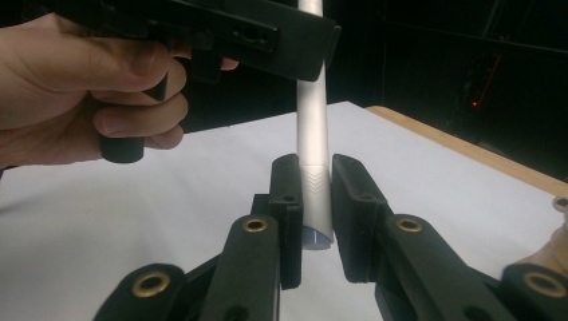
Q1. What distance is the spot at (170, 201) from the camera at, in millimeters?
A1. ~270 millimeters

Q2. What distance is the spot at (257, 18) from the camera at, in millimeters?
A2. ~103 millimeters

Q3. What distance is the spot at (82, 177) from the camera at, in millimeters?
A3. ~288 millimeters

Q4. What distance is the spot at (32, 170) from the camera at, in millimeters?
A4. ~289 millimeters

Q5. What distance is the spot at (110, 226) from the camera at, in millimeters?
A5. ~237 millimeters

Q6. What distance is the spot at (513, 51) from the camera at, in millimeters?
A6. ~905 millimeters

